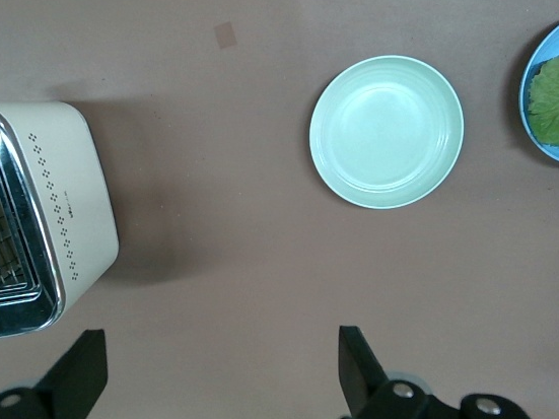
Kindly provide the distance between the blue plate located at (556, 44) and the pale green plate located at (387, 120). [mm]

225 millimeters

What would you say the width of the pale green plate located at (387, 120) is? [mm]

200 millimeters

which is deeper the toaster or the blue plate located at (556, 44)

the blue plate

